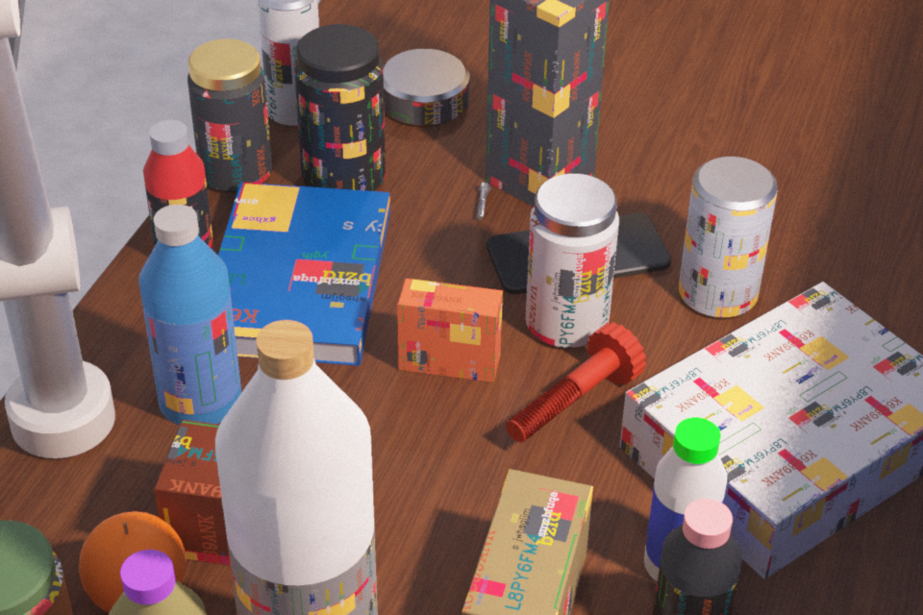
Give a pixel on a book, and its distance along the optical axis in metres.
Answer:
[305,264], 1.369 metres

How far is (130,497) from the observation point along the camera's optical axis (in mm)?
1213

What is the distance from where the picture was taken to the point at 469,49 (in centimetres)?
164.2

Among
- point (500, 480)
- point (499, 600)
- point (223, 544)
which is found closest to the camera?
point (499, 600)

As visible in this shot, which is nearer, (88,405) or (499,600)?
(499,600)

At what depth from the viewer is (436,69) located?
1.555 meters

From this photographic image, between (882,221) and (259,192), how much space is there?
1.786 feet

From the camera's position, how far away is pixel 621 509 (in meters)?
1.209

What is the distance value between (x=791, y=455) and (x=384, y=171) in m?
0.485

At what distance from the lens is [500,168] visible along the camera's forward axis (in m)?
1.465

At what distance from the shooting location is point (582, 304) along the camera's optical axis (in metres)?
1.294

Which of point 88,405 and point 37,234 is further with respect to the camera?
point 88,405

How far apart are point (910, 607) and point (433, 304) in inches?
16.12

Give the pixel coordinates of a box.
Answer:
(449, 330)

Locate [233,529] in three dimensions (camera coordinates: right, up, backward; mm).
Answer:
(-132, -128, -957)

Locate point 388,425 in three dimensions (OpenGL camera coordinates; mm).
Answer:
(-55, -90, -1269)

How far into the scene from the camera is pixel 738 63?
162.9 centimetres

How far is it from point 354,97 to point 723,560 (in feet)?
1.764

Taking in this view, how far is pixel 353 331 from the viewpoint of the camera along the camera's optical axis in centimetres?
131.1
